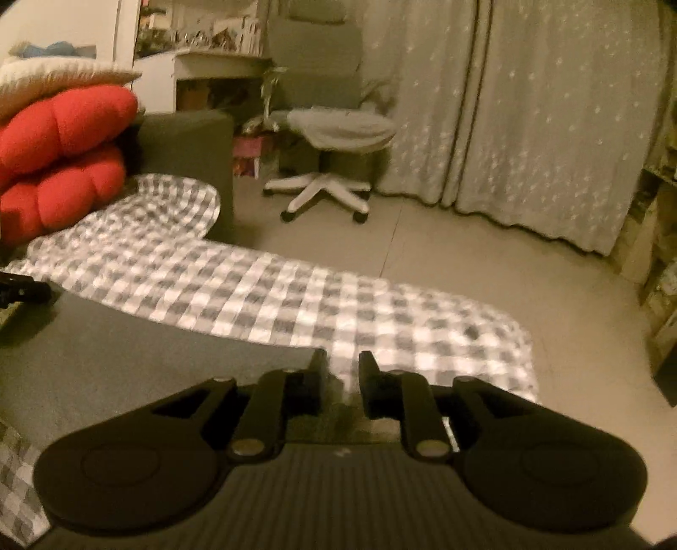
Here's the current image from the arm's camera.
quick check: the spot at <543, 101> or the spot at <604, 230> closer to cam? Answer: spot at <543, 101>
Please tell me the depth of the spot at <301, 235> as seen from the camera. In meters, please. Answer: 1.27
The spot at <327, 131> or the spot at <318, 174>, farther from camera? Answer: spot at <318, 174>
From where the camera stands, is the spot at <108, 180> or the spot at <538, 204> closer? Answer: spot at <108, 180>
If I drew a straight line from the spot at <301, 235> to the spot at <604, 230>, how long would it be, in meters? Answer: 1.83
